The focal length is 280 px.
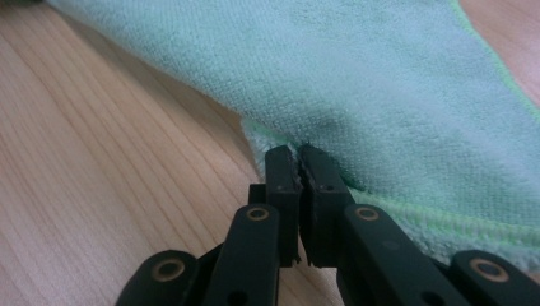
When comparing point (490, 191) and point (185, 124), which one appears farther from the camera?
point (185, 124)

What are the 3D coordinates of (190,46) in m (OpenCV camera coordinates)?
(-0.031, -0.042, 0.109)

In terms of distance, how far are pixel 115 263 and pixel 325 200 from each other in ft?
0.28

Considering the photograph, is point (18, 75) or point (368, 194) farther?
point (18, 75)

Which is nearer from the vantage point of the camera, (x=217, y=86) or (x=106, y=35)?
(x=217, y=86)

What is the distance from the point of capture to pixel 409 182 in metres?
0.09

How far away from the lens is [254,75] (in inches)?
4.69

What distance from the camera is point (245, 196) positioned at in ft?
0.37

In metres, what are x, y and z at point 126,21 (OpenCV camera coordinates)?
(-0.064, -0.059, 0.123)

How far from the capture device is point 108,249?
107 mm

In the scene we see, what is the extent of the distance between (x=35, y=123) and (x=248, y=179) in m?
0.10

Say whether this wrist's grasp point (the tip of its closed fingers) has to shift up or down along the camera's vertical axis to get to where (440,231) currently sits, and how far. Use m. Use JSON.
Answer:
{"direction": "down", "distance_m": 0.018}

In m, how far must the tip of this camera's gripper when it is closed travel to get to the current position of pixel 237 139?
0.03

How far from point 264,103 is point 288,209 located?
4.3 centimetres

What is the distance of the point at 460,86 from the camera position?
11.5 cm

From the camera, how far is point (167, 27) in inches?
4.67

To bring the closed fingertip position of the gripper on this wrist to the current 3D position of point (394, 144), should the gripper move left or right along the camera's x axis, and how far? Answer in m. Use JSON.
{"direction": "right", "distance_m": 0.034}

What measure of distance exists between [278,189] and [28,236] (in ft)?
0.35

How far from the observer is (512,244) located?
85 mm

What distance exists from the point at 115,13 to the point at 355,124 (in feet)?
0.38

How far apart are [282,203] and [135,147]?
81mm

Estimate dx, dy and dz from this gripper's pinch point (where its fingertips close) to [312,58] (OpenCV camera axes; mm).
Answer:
(9, -45, 0)

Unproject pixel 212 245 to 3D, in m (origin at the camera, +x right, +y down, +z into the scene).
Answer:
(-0.022, 0.036, 0.107)

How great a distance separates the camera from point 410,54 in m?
0.12

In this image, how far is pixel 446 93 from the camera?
11.2 cm
